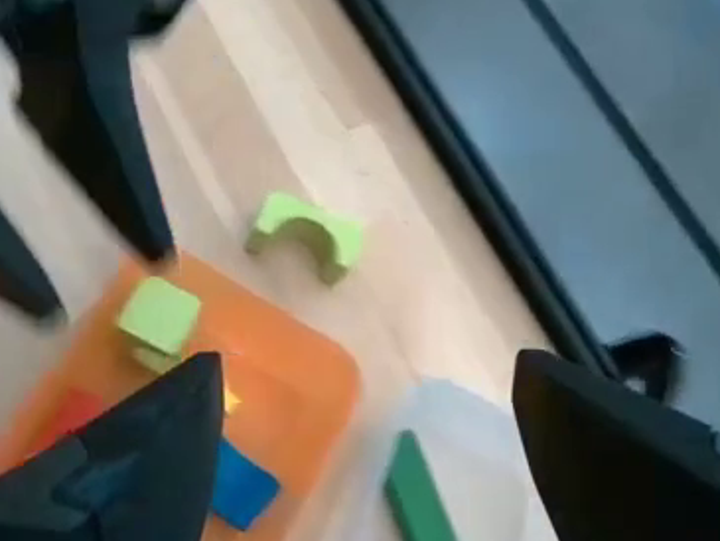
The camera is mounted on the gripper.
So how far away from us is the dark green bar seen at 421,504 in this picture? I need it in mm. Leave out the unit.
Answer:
351
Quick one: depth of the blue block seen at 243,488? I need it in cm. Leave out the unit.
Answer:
32.5
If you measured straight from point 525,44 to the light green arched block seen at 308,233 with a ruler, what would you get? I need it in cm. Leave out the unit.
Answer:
170.6
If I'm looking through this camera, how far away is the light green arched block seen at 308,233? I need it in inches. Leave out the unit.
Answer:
15.2
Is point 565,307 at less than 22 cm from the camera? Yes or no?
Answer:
No.
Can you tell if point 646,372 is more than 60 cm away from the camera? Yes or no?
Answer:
No.
